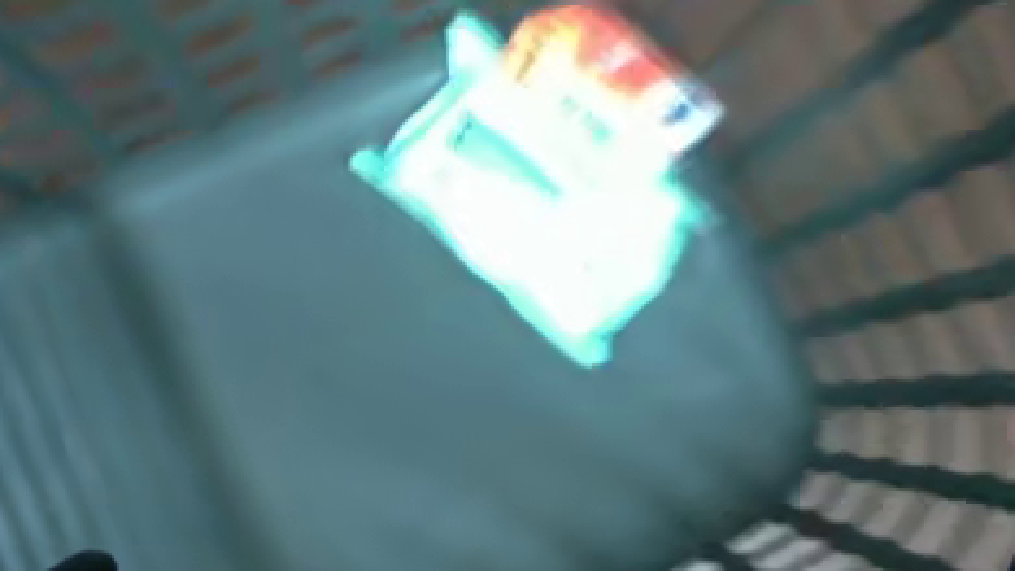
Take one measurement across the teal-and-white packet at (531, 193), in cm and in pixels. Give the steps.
Real span: about 12.4 cm
Endpoints: (421, 107), (658, 293)
Span in the image = sqrt((658 - 421)^2 + (293 - 107)^2) = 301 px
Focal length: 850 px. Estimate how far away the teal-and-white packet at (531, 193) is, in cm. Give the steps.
Distance = focal length * real span / span in the image = 850 * 12.4 / 301 = 35.0 cm
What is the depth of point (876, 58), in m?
0.24
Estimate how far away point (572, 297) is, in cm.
34.6
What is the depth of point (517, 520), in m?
0.34
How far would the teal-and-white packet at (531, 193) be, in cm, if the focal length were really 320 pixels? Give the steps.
Distance = focal length * real span / span in the image = 320 * 12.4 / 301 = 13.2 cm
